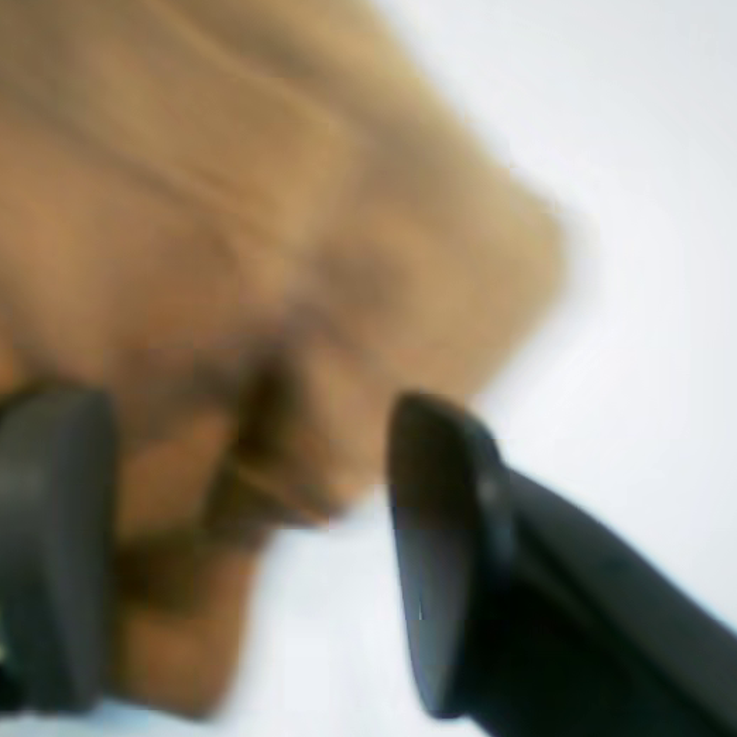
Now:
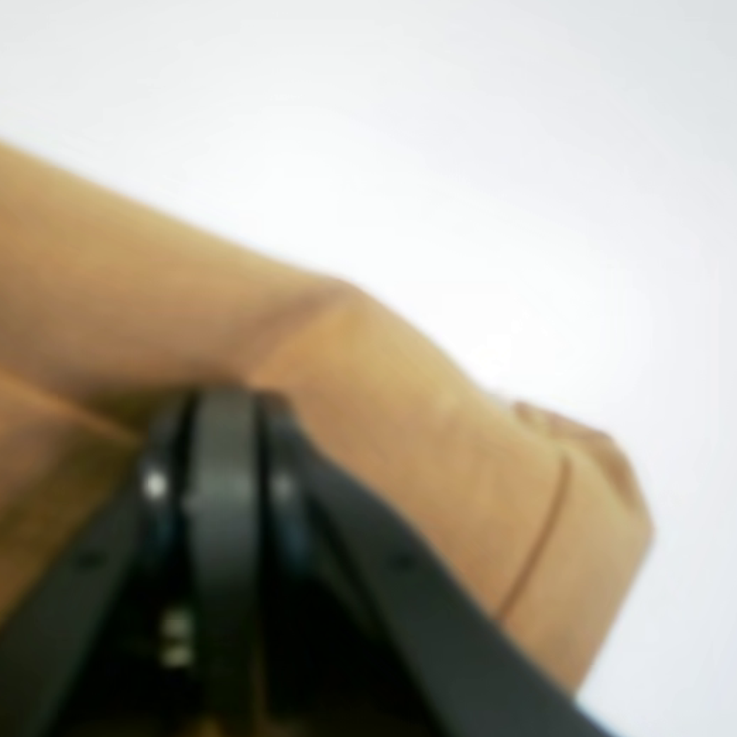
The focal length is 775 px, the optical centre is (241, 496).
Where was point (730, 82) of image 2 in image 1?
out of view
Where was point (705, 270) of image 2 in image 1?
[583, 64]
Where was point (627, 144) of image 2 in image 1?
out of view
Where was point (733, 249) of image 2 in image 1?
[607, 52]
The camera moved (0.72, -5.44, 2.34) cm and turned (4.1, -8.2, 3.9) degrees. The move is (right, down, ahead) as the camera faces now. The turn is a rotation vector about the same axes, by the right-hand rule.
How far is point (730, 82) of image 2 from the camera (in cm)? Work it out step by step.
In image 1: out of view, so can't triangulate
Depth: about 16.7 cm
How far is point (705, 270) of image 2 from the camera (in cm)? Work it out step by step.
In image 1: (583, 64)
Lens distortion: small
Without the rotation = (583, 64) rotated by (-4.1, 8.2, -3.9) degrees = (678, 79)
Shift in y = 79 - 270 = -191 px
Pixels from centre = 79 - 496 = -417 px
Depth = (focal length * move down - pixels from centre * move ahead) / shift = (775 * (-5.44) - (-417) * 2.34) / (-191) = (-4216 - (-975.78)) / (-191) = -3240.22 / (-191) = 17.0 cm
